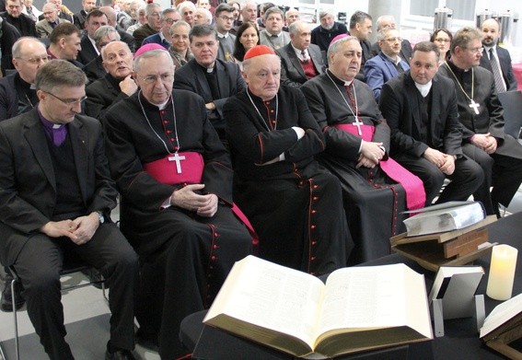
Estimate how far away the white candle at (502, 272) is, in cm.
203.5
